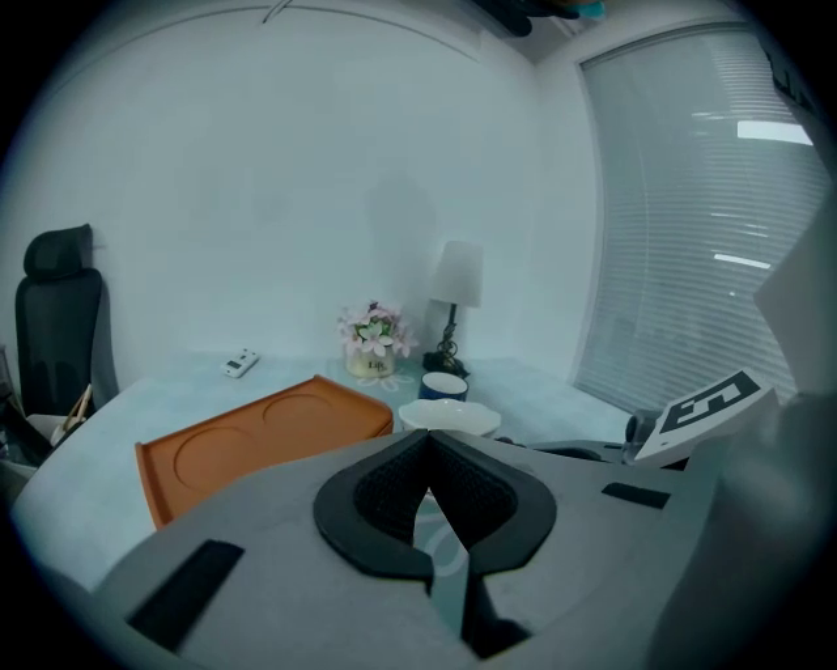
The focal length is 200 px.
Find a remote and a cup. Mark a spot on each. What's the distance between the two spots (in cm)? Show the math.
Remote: pixel (239, 364), depth ≈ 34.6 cm
Cup: pixel (437, 385), depth ≈ 29.6 cm
Difference in the image plane ≈ 43.0 cm
Depth difference = 34.6 − 29.6 = 5.0 cm
Total distance = √(difference in the image plane² + depth difference²) = √(43.0² + 5.0²) = 43.3 cm
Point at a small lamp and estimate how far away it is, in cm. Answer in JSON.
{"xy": [458, 280], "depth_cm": 51.5}
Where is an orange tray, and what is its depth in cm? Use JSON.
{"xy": [318, 415], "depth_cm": 20.5}
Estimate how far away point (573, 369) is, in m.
0.62
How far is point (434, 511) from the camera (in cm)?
17.9
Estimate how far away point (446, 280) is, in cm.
52.3
